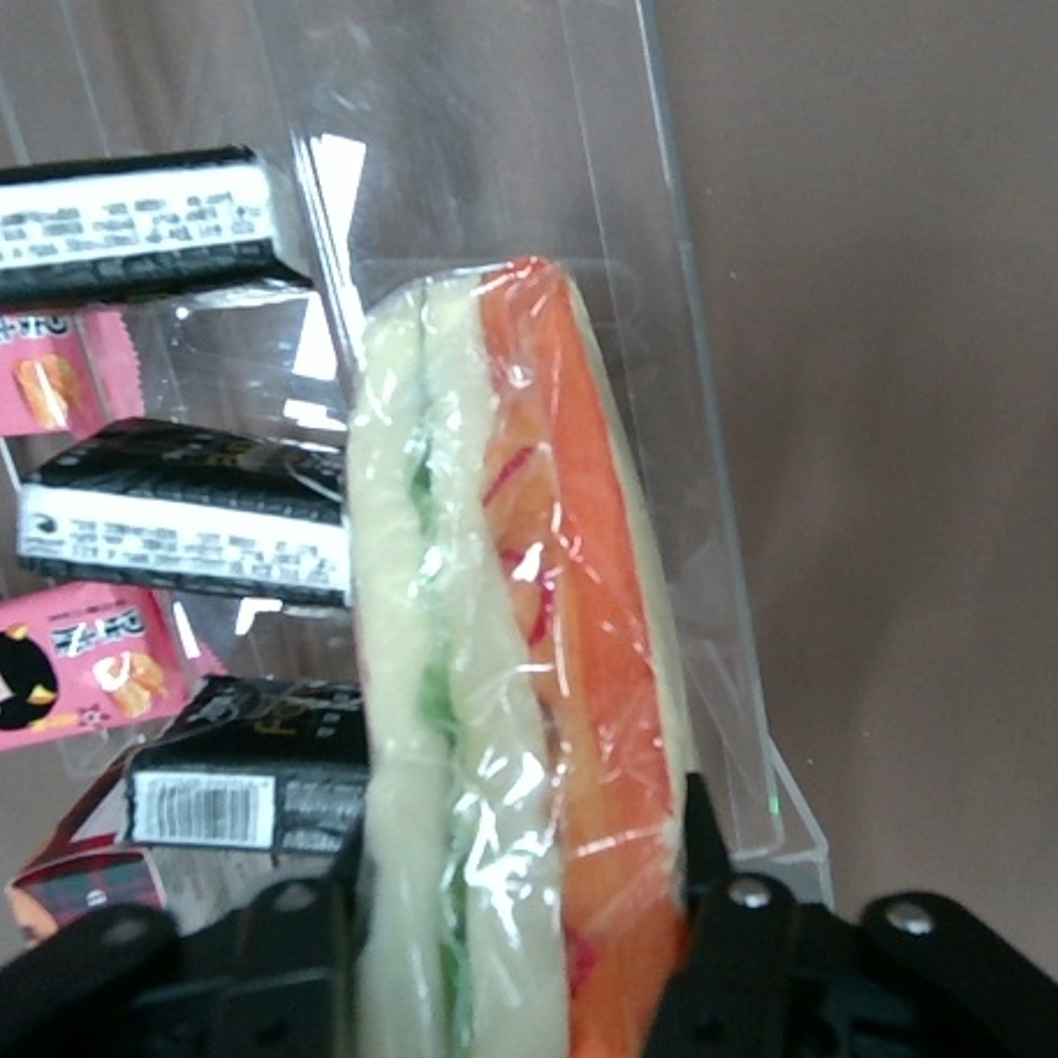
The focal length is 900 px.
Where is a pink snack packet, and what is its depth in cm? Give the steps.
Pixel: (75, 658)
Endpoints: (7, 601), (27, 744)
Span in the image = sqrt((27 - 7)**2 + (744 - 601)**2) = 144 px
True span ~ 4.8 cm
Distance from the camera = focal length * true span / span in the image = 900 * 4.8 / 144 = 30.0 cm
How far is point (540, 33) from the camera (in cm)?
31.0
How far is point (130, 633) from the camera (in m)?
0.28
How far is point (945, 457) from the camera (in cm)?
35.5
